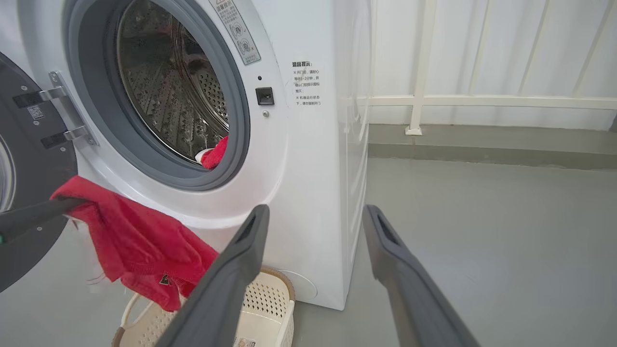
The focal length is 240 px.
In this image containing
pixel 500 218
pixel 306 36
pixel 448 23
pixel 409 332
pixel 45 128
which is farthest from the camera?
pixel 448 23

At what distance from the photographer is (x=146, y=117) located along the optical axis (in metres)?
0.52

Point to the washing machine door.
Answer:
(29,183)

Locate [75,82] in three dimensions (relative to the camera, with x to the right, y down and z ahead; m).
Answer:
(-0.399, -0.190, 0.389)

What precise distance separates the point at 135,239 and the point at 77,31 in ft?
1.11

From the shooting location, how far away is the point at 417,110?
1.13 m

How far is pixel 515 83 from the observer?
38.75 inches

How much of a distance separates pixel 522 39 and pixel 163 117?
1354mm

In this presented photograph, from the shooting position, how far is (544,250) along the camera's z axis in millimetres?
604

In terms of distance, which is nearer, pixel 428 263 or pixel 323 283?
pixel 323 283

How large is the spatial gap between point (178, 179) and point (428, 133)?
1.11m

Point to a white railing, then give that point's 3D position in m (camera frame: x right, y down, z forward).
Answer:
(482, 101), at (0.768, -0.401, 1.013)

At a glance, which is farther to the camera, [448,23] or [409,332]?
[448,23]

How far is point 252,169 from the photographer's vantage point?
15.07 inches

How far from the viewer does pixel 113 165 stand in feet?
1.60

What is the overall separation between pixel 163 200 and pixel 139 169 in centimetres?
7.8

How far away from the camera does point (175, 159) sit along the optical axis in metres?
0.51

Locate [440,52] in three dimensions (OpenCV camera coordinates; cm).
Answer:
(59.5, -62.6, 103.1)

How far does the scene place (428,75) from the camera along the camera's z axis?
108.9 centimetres
